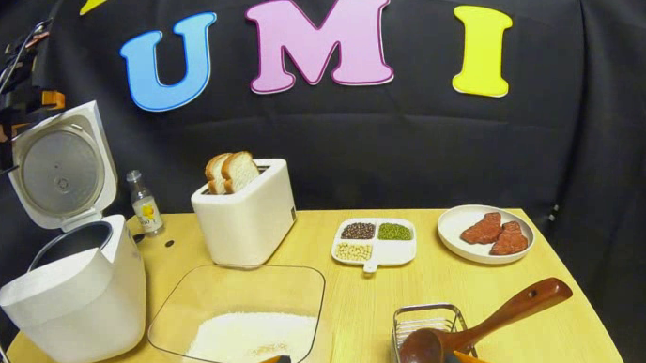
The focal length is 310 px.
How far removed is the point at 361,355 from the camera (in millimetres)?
320

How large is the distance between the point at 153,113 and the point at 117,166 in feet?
0.841

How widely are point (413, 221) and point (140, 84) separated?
88.7 centimetres

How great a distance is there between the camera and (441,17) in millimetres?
613

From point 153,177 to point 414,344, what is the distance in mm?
896

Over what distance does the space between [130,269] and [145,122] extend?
0.567 metres

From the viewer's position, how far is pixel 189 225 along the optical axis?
0.751 meters

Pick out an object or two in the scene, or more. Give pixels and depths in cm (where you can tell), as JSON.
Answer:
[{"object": "divided dish", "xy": [374, 243], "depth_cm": 55.6}, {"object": "small bottle", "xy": [142, 203], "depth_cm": 67.3}, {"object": "rice cooker", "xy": [77, 296]}, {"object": "white toaster", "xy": [245, 212], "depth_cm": 50.3}, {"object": "plate", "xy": [484, 234], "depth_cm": 51.5}, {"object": "wooden spoon", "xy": [480, 329], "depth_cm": 20.8}]

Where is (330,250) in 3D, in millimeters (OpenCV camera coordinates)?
(14, 151, 568)

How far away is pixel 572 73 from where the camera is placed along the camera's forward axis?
59.5 cm

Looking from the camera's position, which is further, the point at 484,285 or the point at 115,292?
the point at 484,285

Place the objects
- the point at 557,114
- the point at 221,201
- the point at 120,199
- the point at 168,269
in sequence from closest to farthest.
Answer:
the point at 221,201, the point at 168,269, the point at 557,114, the point at 120,199

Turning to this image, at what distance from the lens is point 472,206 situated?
609 millimetres

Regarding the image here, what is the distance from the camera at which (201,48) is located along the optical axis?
2.285ft

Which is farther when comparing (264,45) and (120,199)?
(120,199)

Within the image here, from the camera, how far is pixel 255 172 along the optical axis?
58.3cm

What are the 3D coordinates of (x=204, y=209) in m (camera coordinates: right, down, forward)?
(-0.211, 0.049, 0.503)

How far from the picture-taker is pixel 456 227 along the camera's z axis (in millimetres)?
572
